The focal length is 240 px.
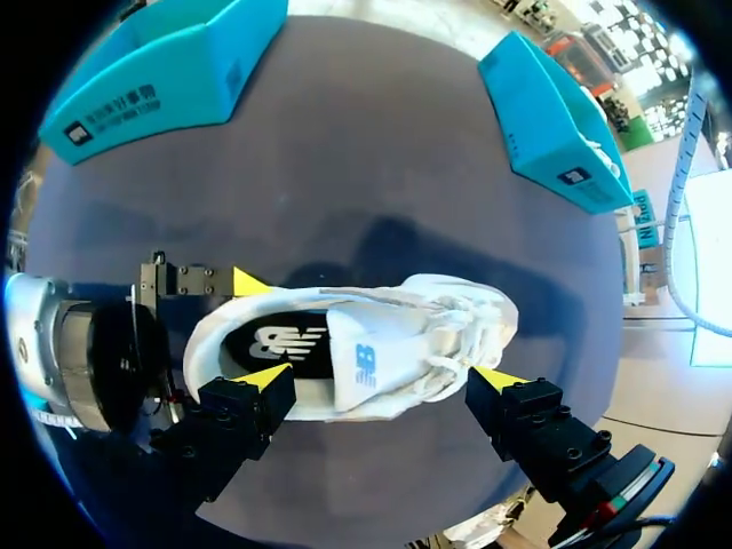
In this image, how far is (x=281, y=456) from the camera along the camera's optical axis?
191 millimetres

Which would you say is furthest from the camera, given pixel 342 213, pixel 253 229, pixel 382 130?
pixel 382 130

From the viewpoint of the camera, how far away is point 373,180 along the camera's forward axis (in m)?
0.24

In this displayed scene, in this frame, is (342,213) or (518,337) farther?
(518,337)

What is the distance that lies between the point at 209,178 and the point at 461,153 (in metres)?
0.31

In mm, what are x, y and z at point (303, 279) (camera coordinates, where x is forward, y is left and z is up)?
(215, 73, 2)

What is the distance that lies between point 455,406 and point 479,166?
1.066 feet

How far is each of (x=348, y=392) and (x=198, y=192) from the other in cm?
23.6

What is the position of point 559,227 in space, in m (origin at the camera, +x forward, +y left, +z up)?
(0.358, -0.337, 0.103)

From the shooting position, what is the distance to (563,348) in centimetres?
34.6

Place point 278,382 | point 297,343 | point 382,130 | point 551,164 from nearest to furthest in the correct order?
1. point 278,382
2. point 297,343
3. point 382,130
4. point 551,164

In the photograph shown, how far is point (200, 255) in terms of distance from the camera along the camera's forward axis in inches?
7.17

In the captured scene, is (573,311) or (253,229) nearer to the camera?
(253,229)

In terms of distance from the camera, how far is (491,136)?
0.31m

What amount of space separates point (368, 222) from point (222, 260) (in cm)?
15.0

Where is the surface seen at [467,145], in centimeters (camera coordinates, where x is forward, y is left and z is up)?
(29.2, -12.2, 19.5)

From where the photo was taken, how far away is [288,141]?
21.4cm

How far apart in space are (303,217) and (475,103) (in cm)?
35.6

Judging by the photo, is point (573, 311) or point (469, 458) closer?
point (469, 458)

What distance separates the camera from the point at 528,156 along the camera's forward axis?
282mm

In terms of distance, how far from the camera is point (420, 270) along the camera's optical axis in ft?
0.83

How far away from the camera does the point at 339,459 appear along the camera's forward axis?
0.21 m

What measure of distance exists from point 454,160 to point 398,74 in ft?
0.56
